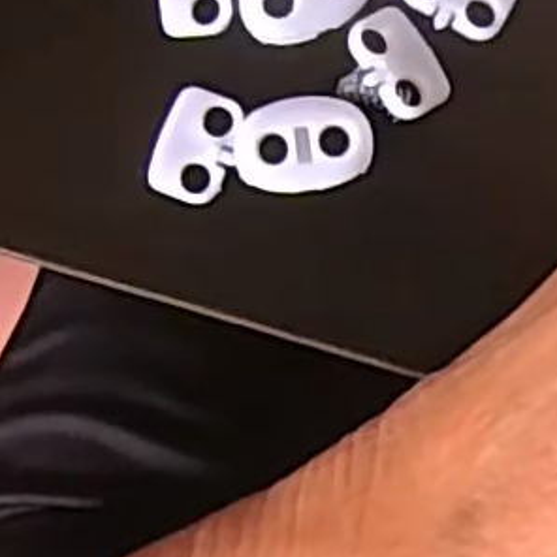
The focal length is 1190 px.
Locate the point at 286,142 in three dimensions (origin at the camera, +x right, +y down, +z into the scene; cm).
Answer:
(0.1, -2.2, 19.4)

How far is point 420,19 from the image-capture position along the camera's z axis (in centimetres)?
19.6

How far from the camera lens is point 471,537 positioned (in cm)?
13.3

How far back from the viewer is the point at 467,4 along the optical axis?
0.637ft

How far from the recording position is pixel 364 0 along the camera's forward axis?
19.5 cm

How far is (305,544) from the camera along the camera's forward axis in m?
0.156

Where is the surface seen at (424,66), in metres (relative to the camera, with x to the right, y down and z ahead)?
(0.024, -0.035, 0.195)

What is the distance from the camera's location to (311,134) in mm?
194

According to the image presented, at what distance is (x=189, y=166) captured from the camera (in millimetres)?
198

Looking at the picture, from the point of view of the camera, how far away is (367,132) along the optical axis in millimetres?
194

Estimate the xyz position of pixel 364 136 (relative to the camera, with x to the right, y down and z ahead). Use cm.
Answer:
(1.4, -2.3, 19.4)

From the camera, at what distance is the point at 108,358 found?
0.404 m
